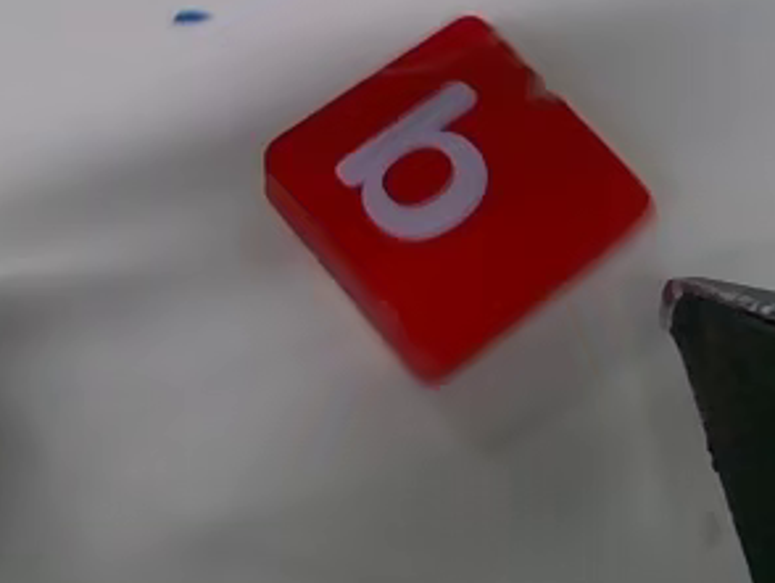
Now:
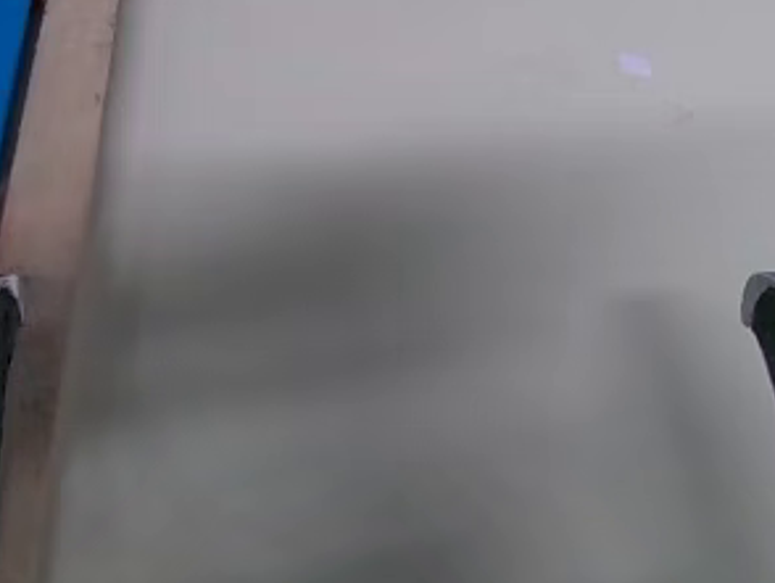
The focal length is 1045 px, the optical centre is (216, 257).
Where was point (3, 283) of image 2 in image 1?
on the gripper
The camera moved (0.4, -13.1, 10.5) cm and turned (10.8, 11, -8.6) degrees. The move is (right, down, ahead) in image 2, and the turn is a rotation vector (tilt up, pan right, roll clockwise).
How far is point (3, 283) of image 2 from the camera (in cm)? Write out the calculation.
Same point in image 1: it moves with the camera, so can't triangulate
Depth: about 10.4 cm
